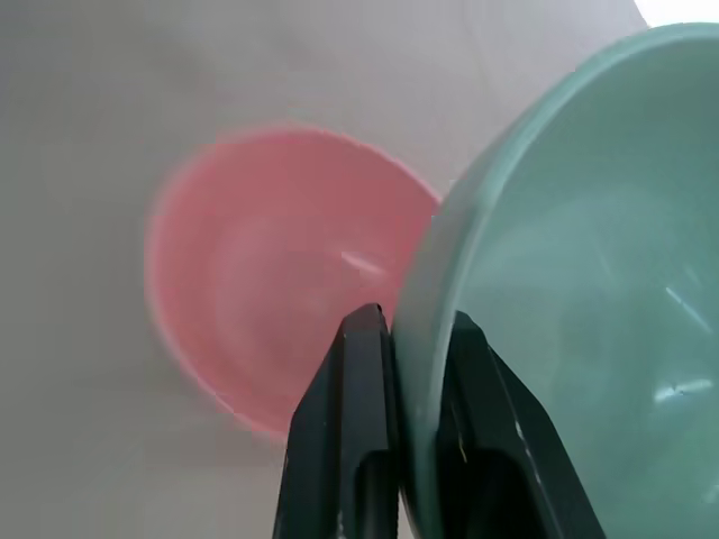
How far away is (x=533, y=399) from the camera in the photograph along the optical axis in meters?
0.07

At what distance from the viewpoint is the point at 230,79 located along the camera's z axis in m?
0.28

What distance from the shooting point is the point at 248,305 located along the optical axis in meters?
0.21

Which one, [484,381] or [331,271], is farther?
[331,271]

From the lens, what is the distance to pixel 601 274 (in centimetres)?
12.7

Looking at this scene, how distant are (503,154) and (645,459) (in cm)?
13.6

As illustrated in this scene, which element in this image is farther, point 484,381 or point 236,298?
point 236,298

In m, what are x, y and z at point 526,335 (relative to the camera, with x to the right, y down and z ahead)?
(0.048, 0.018, 0.122)

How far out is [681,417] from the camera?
14.1cm

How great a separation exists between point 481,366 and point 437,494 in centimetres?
1.9

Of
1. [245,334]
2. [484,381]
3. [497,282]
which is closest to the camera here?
[484,381]

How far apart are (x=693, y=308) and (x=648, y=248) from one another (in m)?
0.03

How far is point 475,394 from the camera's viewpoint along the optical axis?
64 millimetres

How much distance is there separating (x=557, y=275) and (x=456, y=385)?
0.230ft

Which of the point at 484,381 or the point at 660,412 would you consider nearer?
the point at 484,381

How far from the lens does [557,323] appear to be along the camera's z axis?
0.12m

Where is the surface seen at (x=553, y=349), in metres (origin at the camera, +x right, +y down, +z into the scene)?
(0.058, 0.023, 0.128)

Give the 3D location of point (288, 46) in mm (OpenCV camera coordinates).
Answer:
(-46, -157, 311)

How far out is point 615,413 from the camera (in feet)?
0.46

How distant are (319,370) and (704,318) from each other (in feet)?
0.44

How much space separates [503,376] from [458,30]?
1.486 feet

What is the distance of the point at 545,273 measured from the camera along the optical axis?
0.12 metres

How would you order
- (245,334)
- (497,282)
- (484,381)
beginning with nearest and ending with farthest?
(484,381) → (497,282) → (245,334)
